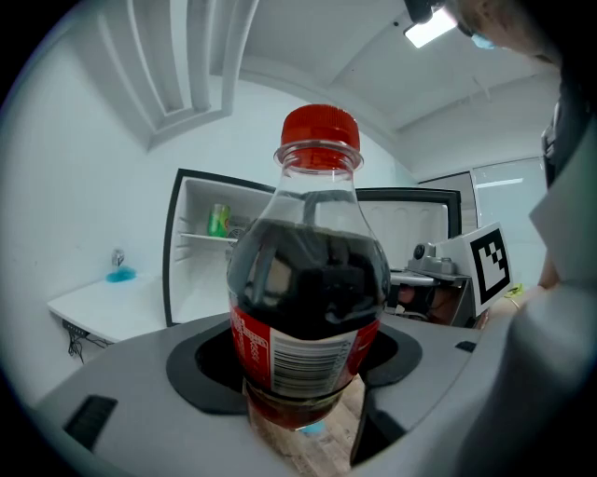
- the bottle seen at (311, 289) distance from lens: 5 centimetres
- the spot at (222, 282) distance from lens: 54 centimetres
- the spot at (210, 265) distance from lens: 51 centimetres
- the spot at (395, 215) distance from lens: 29 centimetres
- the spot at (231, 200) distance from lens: 48 centimetres
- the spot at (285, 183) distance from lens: 7 centimetres
